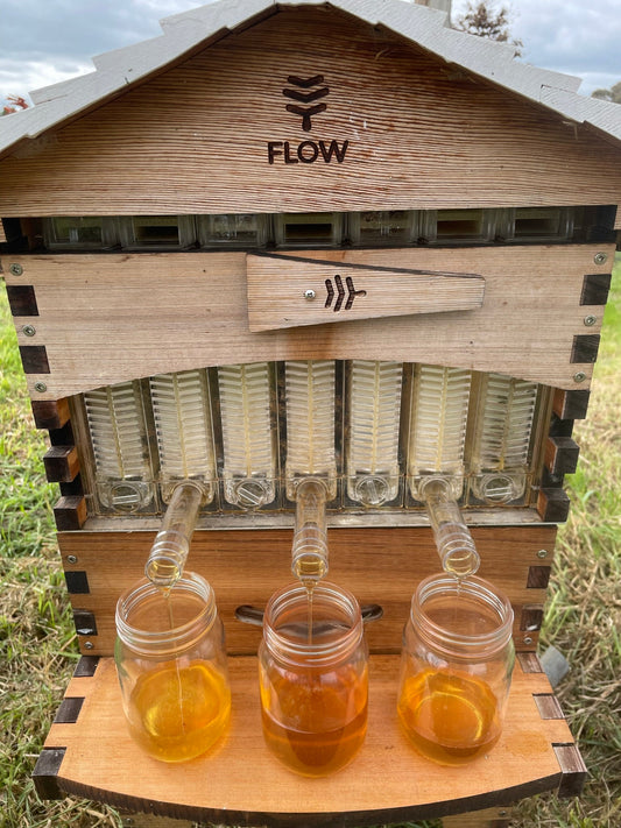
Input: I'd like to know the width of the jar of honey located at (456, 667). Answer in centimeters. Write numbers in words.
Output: Eight centimetres
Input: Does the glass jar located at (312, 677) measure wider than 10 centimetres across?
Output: No
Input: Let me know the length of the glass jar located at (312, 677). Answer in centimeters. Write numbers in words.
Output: Thirteen centimetres
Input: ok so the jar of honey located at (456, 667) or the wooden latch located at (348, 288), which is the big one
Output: The wooden latch
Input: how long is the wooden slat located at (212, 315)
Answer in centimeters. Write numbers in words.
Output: Thirty-eight centimetres
